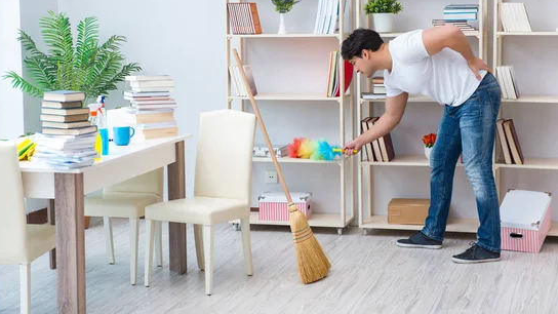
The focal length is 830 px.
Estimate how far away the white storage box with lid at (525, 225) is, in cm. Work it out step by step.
Edge pixels: (525, 190), (525, 252)
True size: about 34.5 cm
Apparent size = 252 - 190 = 62 px
Depth = focal length * true size / apparent size = 830 * 34.5 / 62 = 461.9 cm
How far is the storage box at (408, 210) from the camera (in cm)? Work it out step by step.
Edge pixels: (387, 210), (427, 212)
True size: about 24.4 cm
Apparent size = sqrt((427 - 387)^2 + (212 - 210)^2) = 40 px
Depth = focal length * true size / apparent size = 830 * 24.4 / 40 = 506.3 cm
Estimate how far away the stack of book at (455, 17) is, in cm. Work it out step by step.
Edge pixels: (432, 19), (478, 19)
True size: about 26.6 cm
Apparent size = 478 - 432 = 46 px
Depth = focal length * true size / apparent size = 830 * 26.6 / 46 = 480.0 cm
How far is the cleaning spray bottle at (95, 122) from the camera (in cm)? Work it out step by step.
Edge pixels: (95, 102), (96, 159)
True size: about 26.5 cm
Apparent size = sqrt((96 - 95)^2 + (159 - 102)^2) = 57 px
Depth = focal length * true size / apparent size = 830 * 26.5 / 57 = 385.9 cm
